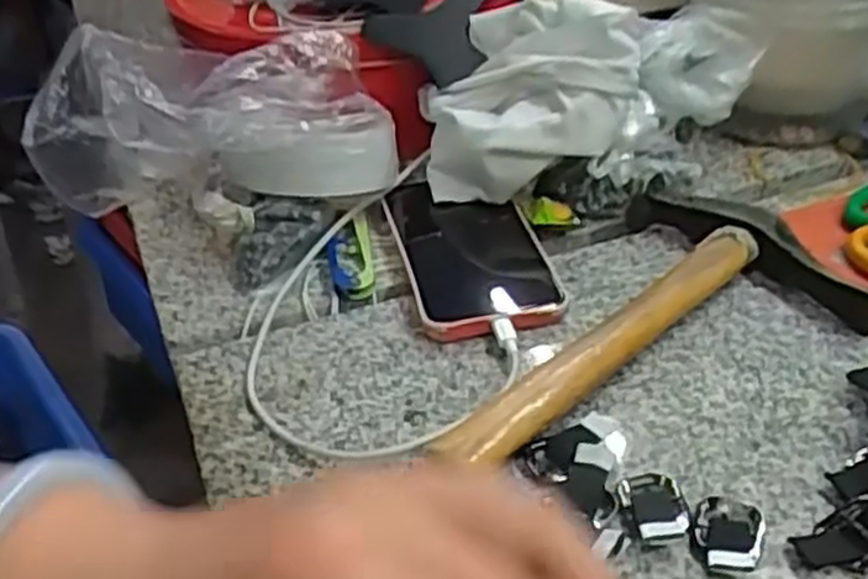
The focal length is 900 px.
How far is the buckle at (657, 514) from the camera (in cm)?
35.2
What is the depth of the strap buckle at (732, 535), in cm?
33.8
